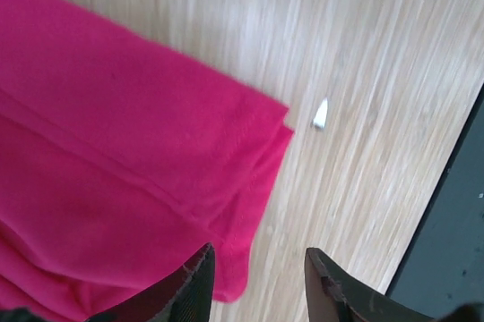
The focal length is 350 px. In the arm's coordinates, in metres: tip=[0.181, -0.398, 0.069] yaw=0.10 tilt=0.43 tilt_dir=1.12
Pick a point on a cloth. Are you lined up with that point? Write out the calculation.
Cloth: pixel (130, 156)
Going straight down, the gripper lands at: (241, 196)
Gap right in the image ≈ -0.052 m
Gap up in the image ≈ 0.029 m
Image right, in the arm's axes = (cos(yaw), sin(yaw)) = (cos(0.10), sin(0.10)) = (0.995, 0.100)
Image up, in the arm's axes = (-sin(yaw), cos(yaw)) = (-0.100, 0.995)
Move = gap right * image right + gap up * image up = -0.052 * (0.995, 0.100) + 0.029 * (-0.100, 0.995) = (-0.055, 0.024) m
Target = tip + move = (0.181, -0.398) + (-0.055, 0.024) = (0.126, -0.374) m
Length of the move = sqrt((-0.055)^2 + 0.024^2) = 0.060 m
Lined up (within 0.02 m)? 0.060 >= 0.02, so no
